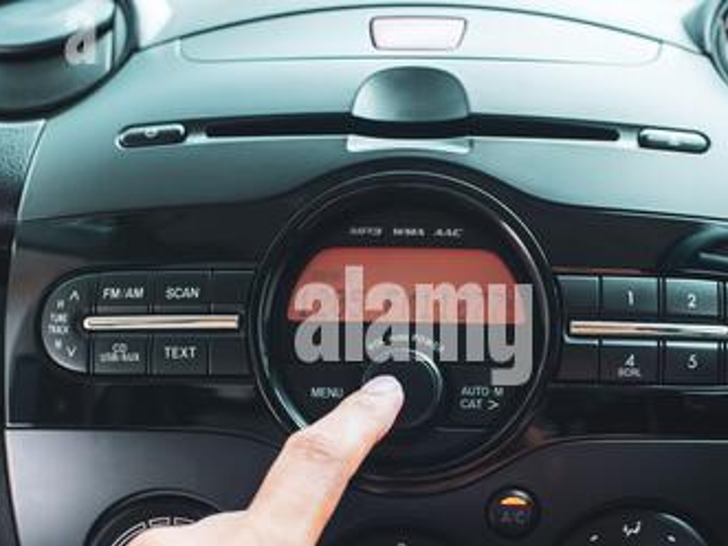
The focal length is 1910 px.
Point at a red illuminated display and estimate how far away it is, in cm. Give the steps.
Position in the image: (407, 287)
Opposite edges: (295, 287), (520, 291)
Size in the image = sqrt((520 - 295)^2 + (291 - 287)^2) = 225 px
True size ≈ 7.0 cm
Distance from the camera = focal length * true size / size in the image = 1910 * 7.0 / 225 = 59.4 cm
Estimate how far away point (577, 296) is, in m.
0.59
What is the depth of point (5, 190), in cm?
63.0
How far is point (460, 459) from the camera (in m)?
0.59
